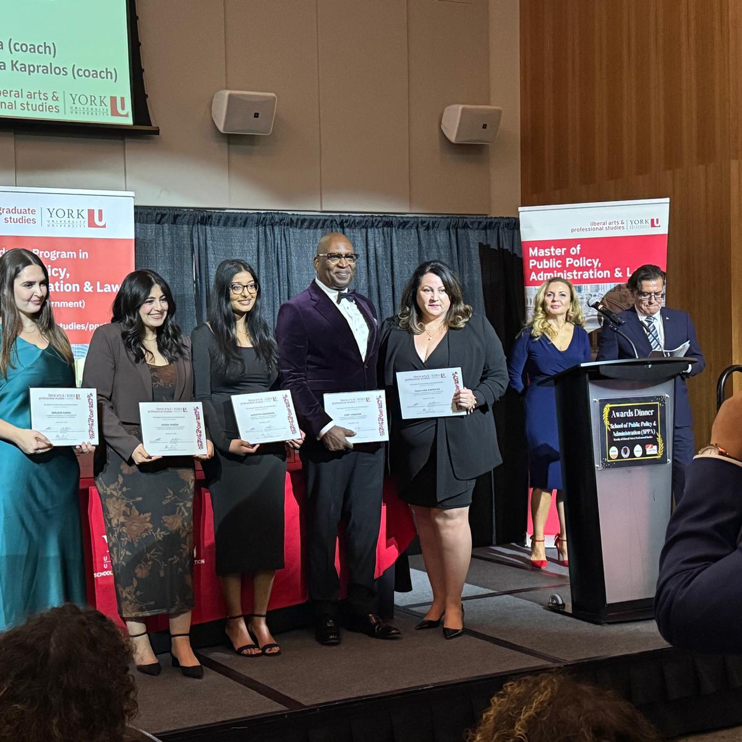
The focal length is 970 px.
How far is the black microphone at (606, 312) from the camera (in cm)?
499.6
